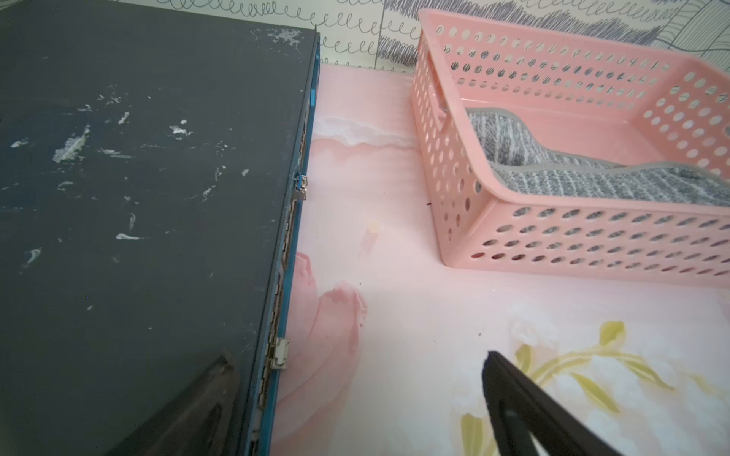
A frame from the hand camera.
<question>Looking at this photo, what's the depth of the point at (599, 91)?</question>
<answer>12.9 inches</answer>
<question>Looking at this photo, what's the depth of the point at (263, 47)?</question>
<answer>10.2 inches</answer>
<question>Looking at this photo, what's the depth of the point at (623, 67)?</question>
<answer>12.1 inches</answer>
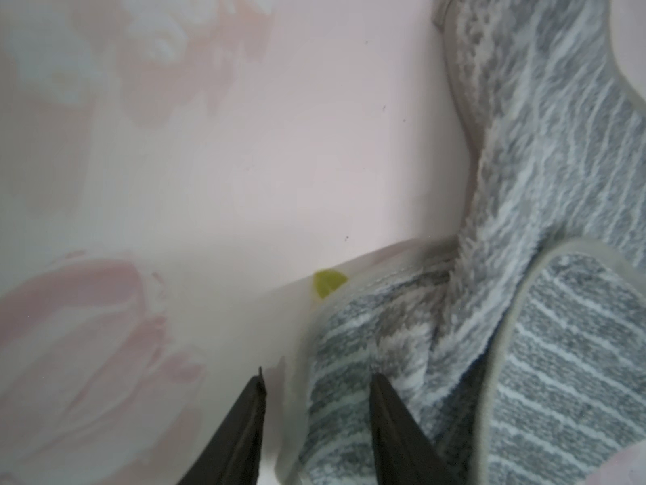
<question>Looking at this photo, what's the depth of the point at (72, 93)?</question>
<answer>3.2 inches</answer>
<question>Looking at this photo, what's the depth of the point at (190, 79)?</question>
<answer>3.5 inches</answer>
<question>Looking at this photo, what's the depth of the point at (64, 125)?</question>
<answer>3.2 inches</answer>
